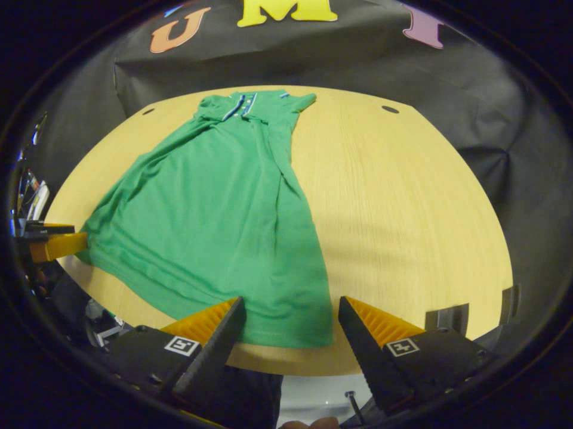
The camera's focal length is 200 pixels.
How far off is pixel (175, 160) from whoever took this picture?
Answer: 0.251 m or so.
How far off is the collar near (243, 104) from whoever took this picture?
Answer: 0.387 m or so.
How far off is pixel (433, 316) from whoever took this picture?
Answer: 0.126 m or so.
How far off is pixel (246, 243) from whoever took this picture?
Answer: 0.183 m or so.
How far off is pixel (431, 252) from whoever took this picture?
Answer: 0.176 m or so.
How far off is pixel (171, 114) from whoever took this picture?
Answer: 0.412 m or so.
